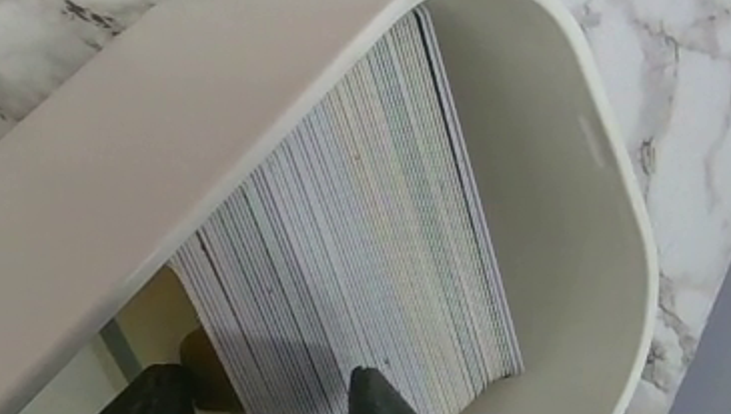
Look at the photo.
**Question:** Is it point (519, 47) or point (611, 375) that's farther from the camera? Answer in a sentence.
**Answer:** Point (611, 375) is further.

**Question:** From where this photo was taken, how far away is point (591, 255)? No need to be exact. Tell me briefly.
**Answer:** Around 17 cm.

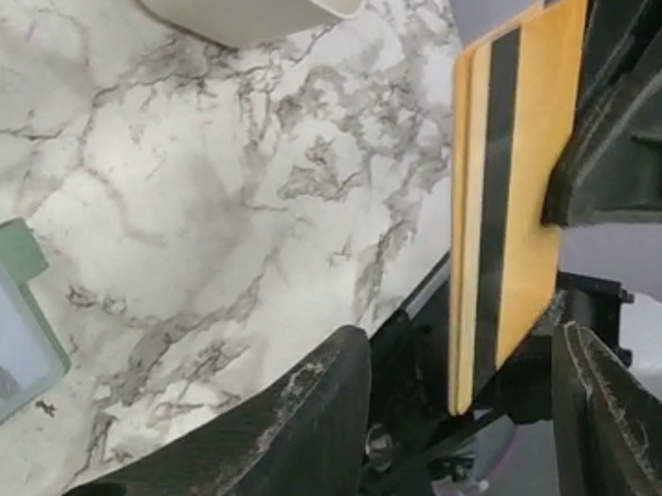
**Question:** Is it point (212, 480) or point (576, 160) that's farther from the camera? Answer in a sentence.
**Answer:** Point (576, 160) is further.

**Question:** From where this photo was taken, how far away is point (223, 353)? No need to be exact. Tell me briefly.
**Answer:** Around 42 cm.

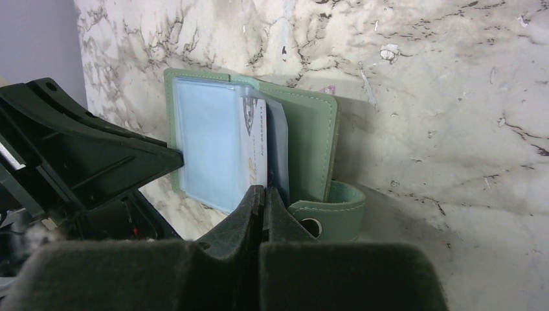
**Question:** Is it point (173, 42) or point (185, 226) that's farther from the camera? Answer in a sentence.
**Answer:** Point (185, 226) is further.

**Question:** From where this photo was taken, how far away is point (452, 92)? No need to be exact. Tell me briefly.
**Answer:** Around 10 cm.

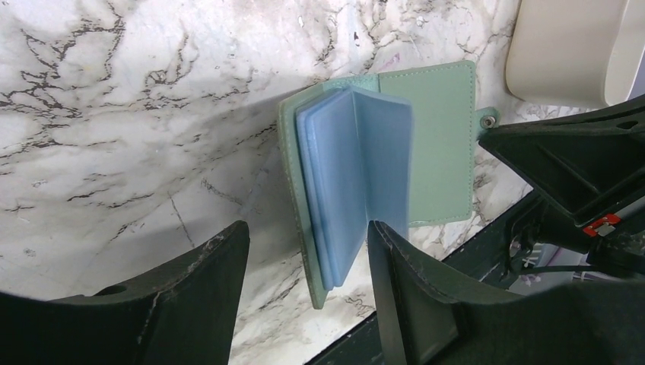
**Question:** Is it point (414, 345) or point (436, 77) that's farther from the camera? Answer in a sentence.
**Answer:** Point (436, 77) is further.

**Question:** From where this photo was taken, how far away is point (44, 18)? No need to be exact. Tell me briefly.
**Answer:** Around 11 cm.

